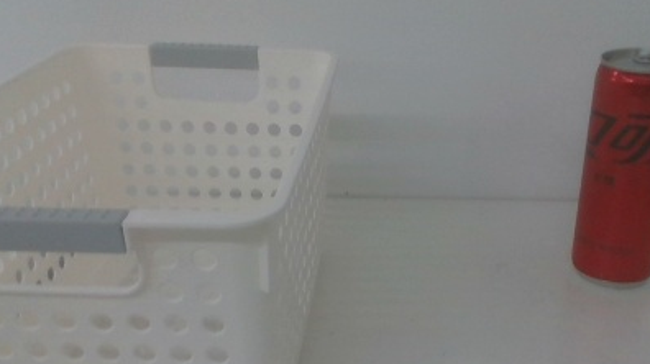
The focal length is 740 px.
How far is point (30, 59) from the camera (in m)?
0.584
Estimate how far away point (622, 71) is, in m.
0.431
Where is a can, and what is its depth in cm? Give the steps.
Pixel: (634, 166)
Edges: (615, 282), (647, 50)
Span in the image = sqrt((647 - 615)^2 + (282 - 50)^2) = 234 px
Real span ≈ 15.1 cm
Depth = focal length * real span / span in the image = 740 * 15.1 / 234 = 47.8 cm
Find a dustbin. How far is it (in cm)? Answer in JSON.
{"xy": [265, 274], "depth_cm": 28.6}
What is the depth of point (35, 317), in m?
0.298
